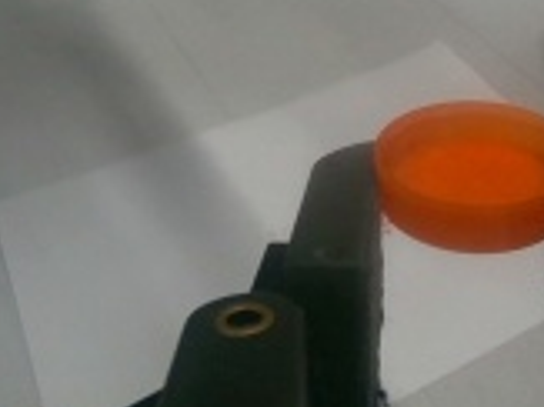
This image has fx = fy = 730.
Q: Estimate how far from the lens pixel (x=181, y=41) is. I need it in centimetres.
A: 25.8 centimetres
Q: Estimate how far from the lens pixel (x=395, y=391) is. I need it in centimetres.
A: 15.8 centimetres
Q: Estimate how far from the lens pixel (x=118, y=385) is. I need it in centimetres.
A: 17.0 centimetres
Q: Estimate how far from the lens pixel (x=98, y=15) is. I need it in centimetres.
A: 27.6 centimetres
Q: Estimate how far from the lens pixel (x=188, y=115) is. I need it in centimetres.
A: 23.1 centimetres
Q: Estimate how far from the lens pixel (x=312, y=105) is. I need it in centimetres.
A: 22.7 centimetres
